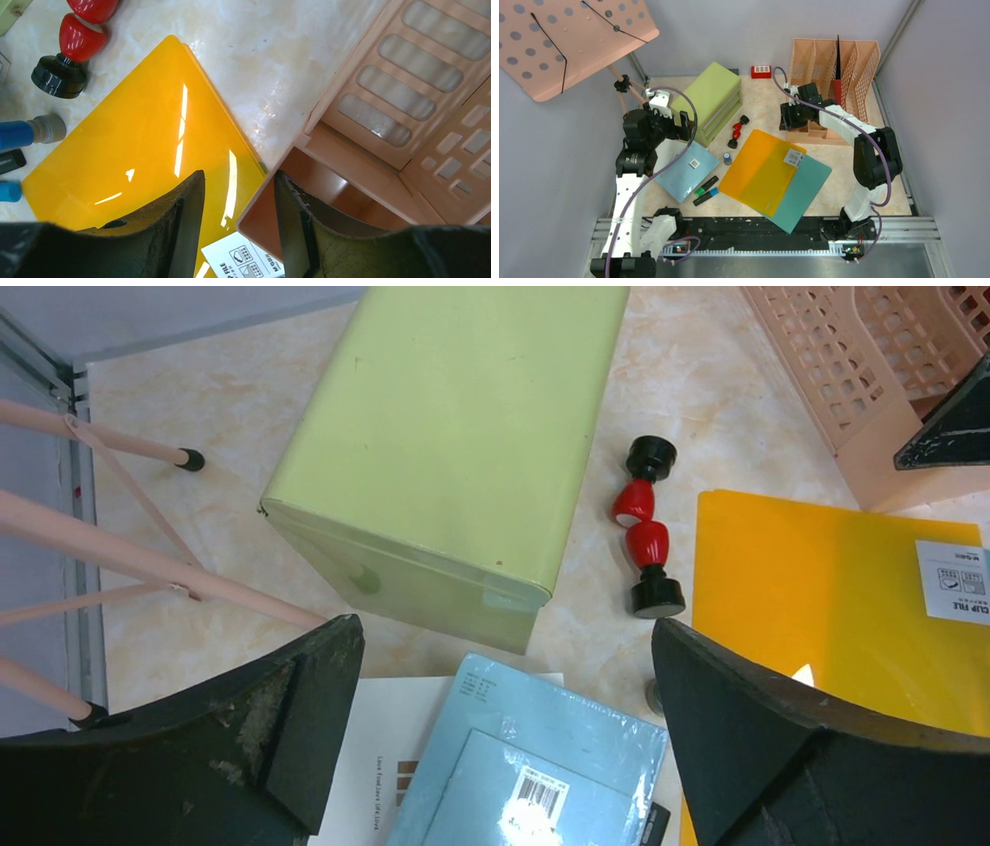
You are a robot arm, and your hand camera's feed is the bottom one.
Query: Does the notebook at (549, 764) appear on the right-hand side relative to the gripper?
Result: yes
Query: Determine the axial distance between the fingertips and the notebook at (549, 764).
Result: about 3.1 centimetres
